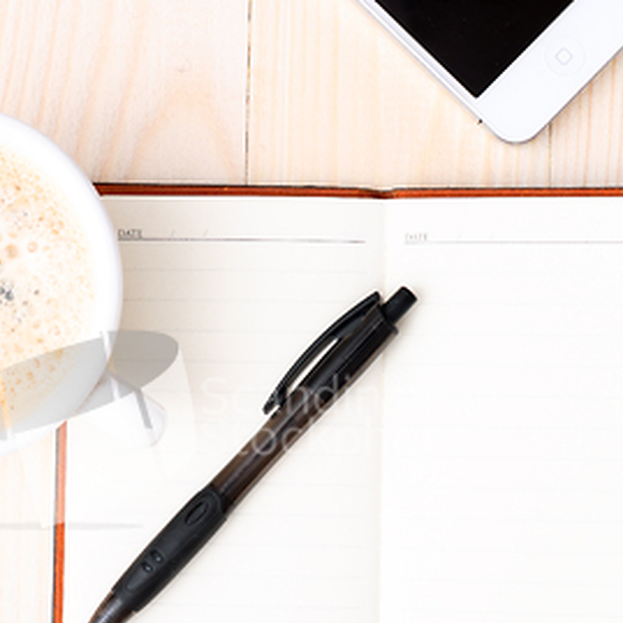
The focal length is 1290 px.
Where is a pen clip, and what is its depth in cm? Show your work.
Position in the image: (320, 348)
Edge pixels: (262, 411), (376, 292)
Size in the image = √((376 - 262)² + (411 - 292)²) = 165 px
True size ≈ 4.7 cm
Depth = focal length · true size / size in the image = 1290 · 4.7 / 165 = 36.7 cm
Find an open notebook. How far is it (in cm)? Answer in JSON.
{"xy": [415, 466], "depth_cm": 37.2}
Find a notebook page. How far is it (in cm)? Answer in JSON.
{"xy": [538, 457], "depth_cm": 37.2}
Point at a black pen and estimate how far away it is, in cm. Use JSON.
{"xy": [253, 459], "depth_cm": 37.0}
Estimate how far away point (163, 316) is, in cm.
37.6
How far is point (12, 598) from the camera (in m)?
0.385
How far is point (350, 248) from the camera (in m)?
0.373
